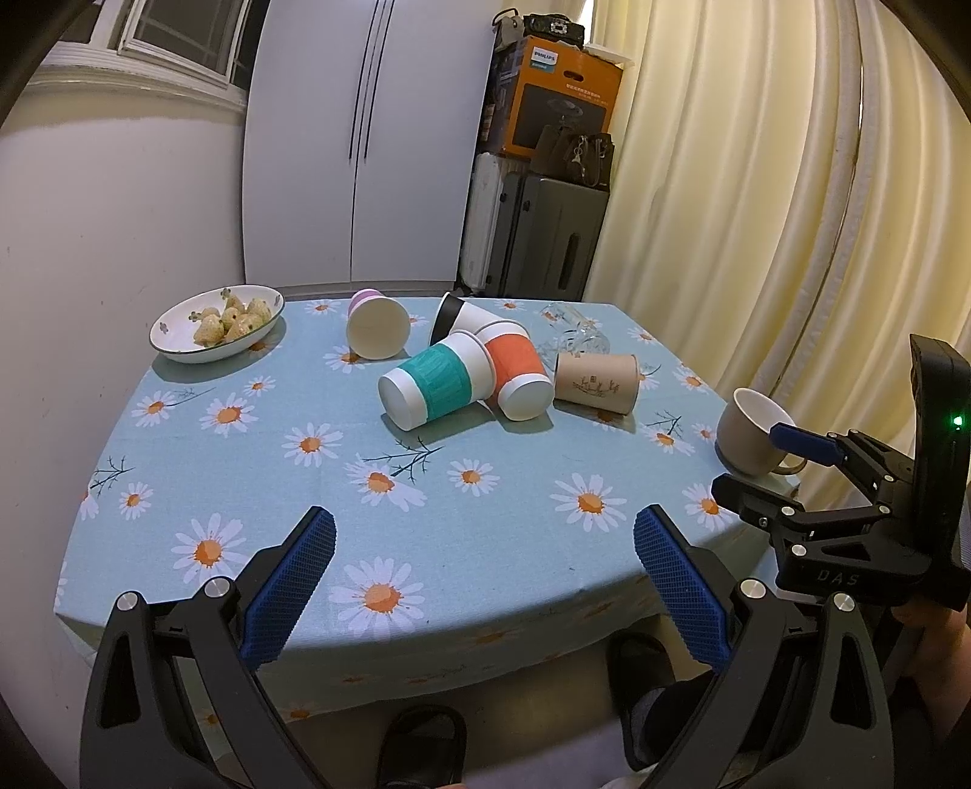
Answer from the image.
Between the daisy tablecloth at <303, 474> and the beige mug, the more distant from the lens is the beige mug.
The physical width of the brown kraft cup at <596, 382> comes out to 5.9 centimetres.
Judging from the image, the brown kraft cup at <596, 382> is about 9.2 centimetres long.
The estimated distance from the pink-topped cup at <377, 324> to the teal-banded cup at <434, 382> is 13.9 centimetres.
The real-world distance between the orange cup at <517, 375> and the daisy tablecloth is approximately 21.1 centimetres.
